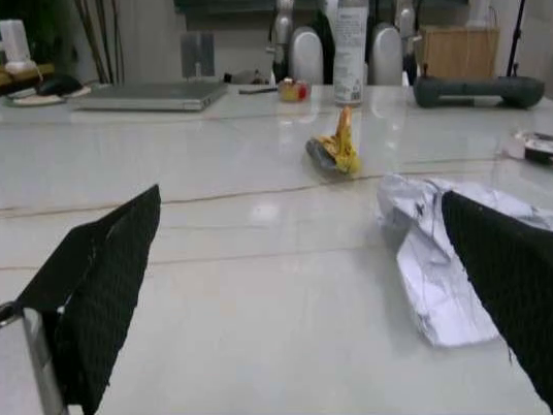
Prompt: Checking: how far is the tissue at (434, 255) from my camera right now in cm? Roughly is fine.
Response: roughly 22 cm

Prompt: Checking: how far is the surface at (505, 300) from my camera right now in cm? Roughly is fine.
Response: roughly 9 cm

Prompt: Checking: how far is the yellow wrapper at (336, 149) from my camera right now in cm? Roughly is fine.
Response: roughly 38 cm

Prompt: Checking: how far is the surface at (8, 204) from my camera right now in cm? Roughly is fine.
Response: roughly 36 cm

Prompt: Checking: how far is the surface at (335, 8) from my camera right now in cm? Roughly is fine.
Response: roughly 87 cm

